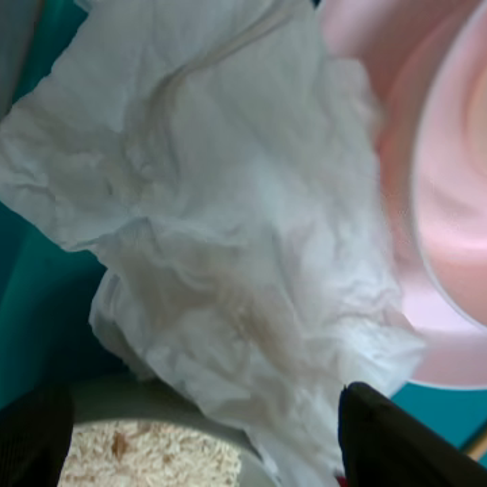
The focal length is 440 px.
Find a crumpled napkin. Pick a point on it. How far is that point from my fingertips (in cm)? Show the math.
Where the fingertips would meet: at (203, 400), depth ≈ 9.5 cm
Crumpled napkin: at (207, 203), depth ≈ 12.3 cm
Ahead = object depth - fingertip depth = 12.3 - 9.5 = 2.8 cm
Right of the fingertips ≈ 0.1 cm
Down from the fingertips ≈ -4.5 cm
Distance = √(ahead² + right² + down²) = √(2.8² + 0.1² + (-4.5)²) = 5.3 cm
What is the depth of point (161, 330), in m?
0.134
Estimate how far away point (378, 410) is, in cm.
7.9
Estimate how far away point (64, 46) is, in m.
0.137
